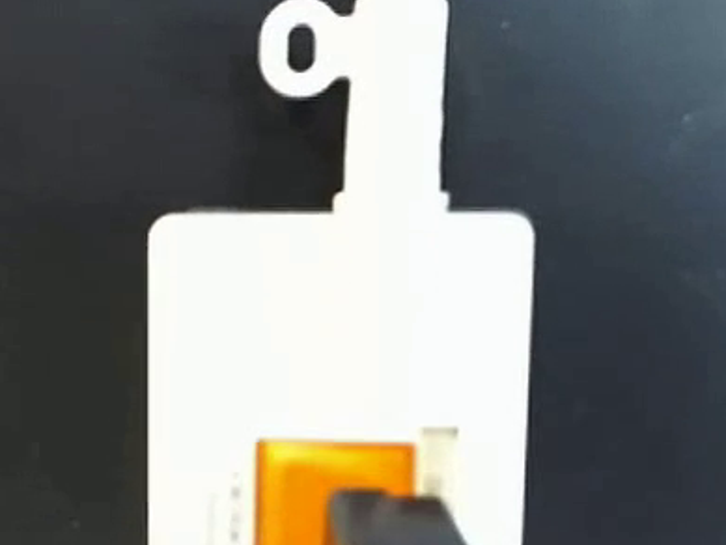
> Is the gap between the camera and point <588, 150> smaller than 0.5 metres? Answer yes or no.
yes
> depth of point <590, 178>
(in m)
0.216 metres
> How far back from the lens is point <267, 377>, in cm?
18.7 centimetres
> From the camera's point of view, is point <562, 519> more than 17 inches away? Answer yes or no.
no
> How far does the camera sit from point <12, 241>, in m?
0.221 metres
